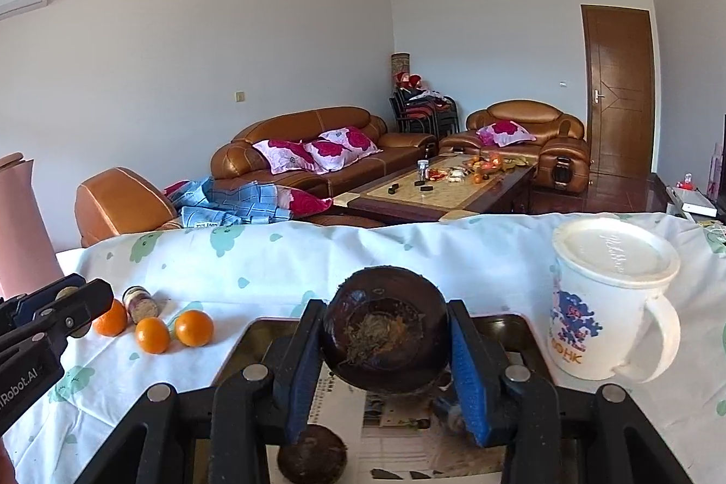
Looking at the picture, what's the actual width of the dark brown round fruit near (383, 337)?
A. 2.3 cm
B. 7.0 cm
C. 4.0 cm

C

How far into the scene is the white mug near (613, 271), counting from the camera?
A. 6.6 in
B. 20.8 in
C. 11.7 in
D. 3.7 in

A

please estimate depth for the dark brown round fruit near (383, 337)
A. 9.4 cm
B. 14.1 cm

A

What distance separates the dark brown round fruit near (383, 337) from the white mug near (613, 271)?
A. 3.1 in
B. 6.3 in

B

